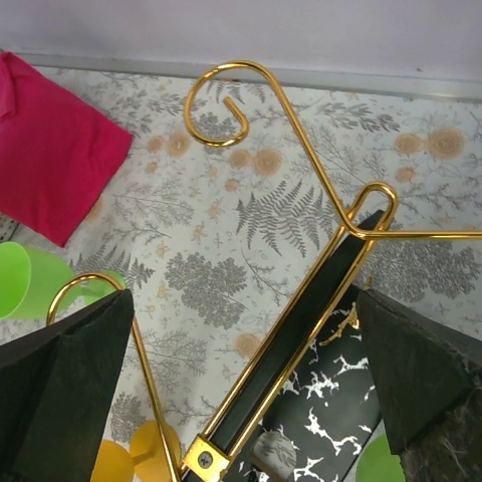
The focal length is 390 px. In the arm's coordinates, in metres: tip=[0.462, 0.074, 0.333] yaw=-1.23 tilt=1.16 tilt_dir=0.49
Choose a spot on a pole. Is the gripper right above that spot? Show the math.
Pole: pixel (296, 340)
Spot straight below the gripper: (281, 307)
Gap right in the picture ≈ 0.007 m
Gap up in the picture ≈ -0.015 m
Picture right, in the arm's axes = (cos(yaw), sin(yaw)) = (cos(-1.23), sin(-1.23)) = (0.334, -0.942)
Picture up, in the arm's axes = (-sin(yaw), cos(yaw)) = (0.942, 0.334)
Move = gap right × picture right + gap up × picture up = 0.007 × (0.334, -0.942) + (-0.015) × (0.942, 0.334) = (-0.012, -0.012) m
New position = tip + move = (0.462, 0.074) + (-0.012, -0.012) = (0.450, 0.062) m
Distance to move = √((-0.012)² + (-0.012)²) = 0.017 m
Lined up (within 0.02 m)? 0.017 < 0.02, so yes
